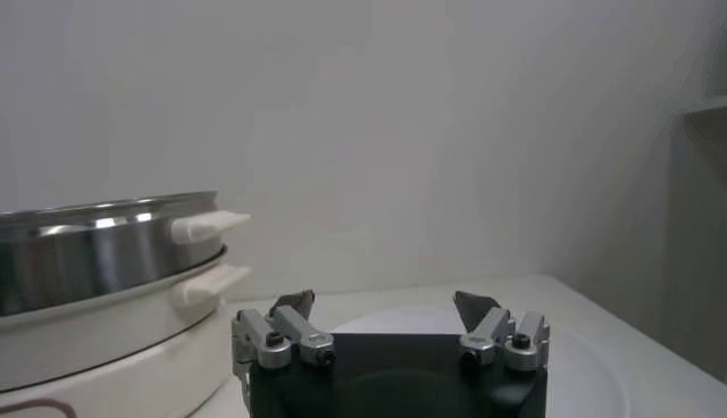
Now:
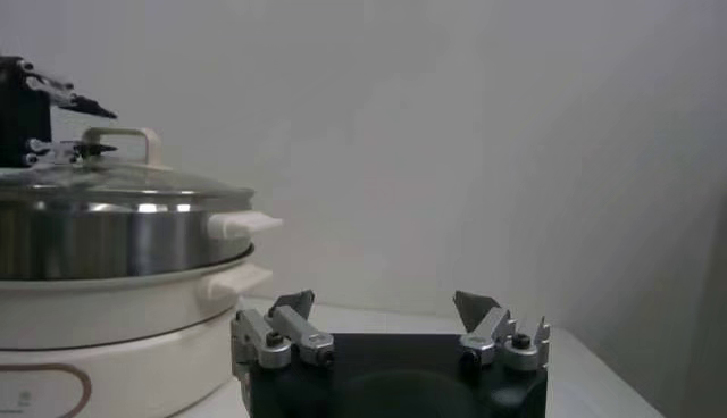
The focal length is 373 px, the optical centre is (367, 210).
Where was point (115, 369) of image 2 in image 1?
[100, 393]
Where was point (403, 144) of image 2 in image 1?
[363, 123]
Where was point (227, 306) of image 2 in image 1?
[209, 309]
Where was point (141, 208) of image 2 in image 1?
[98, 224]
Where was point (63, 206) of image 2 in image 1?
[8, 236]
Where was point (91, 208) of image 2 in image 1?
[43, 233]
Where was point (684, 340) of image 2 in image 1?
[655, 266]
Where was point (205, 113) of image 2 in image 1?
[155, 123]
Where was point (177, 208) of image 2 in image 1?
[137, 218]
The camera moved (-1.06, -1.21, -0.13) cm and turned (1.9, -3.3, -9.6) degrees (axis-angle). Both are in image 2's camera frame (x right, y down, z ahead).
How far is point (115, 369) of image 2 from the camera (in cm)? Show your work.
In image 1: (100, 393)
Lens distortion: small
With the camera's turn undone = (100, 393) rotated by (-1.9, 3.3, 9.6) degrees = (101, 356)
Disparity in x = 101 − 115 = -14 px
Pixels from centre = 101 − 367 = -266 px
Depth = (focal length × move right − pixels from centre × move ahead) ÷ disparity = (373 × (-1.06) − (-266) × (-0.13)) ÷ (-14) = (-395.38 − 34.58) ÷ (-14) = -429.96 ÷ (-14) = 30.7 cm
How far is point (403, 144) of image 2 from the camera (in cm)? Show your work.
In image 1: (363, 123)
Lens distortion: small
With the camera's turn undone = (363, 123) rotated by (-1.9, 3.3, 9.6) degrees = (398, 138)
Disparity in y = 138 − 144 = -6 px, too small to triangulate
Estimated depth ≈ 67.9 cm
